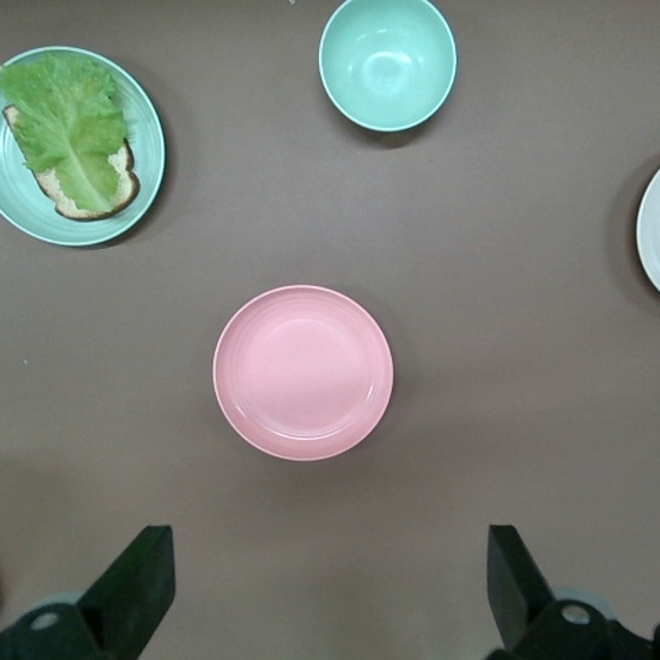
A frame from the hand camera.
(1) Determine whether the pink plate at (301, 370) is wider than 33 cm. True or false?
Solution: False.
